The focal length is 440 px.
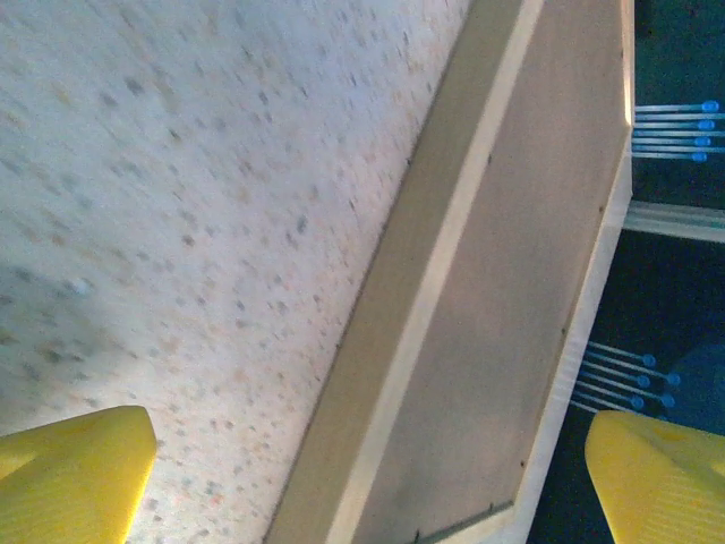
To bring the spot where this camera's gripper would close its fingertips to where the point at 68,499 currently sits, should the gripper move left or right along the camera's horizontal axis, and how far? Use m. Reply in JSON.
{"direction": "left", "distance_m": 0.048}

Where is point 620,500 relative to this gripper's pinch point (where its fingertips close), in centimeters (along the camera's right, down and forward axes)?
(4.7, 0.9, -1.1)

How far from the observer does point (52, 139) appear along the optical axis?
0.087 metres

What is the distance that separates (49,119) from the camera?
0.086 m

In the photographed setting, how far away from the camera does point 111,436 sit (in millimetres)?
80

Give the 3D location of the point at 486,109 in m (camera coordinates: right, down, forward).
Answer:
(0.051, -0.067, 0.182)

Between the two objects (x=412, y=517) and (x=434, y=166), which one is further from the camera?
(x=412, y=517)

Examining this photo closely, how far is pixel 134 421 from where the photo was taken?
86 millimetres

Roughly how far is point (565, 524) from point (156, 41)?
33.58 inches

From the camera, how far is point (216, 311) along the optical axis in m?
0.127

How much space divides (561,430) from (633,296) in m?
0.268

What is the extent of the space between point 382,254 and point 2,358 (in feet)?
0.417

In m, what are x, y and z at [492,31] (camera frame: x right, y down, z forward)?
(0.057, -0.105, 0.192)

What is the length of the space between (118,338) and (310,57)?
0.097 meters

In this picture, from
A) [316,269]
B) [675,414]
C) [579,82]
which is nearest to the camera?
[316,269]

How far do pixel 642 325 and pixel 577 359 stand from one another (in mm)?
159

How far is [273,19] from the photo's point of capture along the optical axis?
0.398 ft

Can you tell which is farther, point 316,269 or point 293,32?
point 316,269

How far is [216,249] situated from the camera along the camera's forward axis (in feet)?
0.403

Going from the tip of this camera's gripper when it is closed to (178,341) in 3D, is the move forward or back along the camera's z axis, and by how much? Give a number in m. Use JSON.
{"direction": "forward", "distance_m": 0.026}

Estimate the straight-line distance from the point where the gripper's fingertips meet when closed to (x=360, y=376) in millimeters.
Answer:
78

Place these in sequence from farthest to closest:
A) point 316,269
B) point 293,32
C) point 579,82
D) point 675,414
1. point 675,414
2. point 579,82
3. point 316,269
4. point 293,32

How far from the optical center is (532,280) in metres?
0.316

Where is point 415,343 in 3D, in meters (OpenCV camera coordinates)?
(0.021, 0.029, 0.176)

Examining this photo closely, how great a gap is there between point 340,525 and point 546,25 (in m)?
0.259

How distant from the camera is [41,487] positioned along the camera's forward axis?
6.3cm
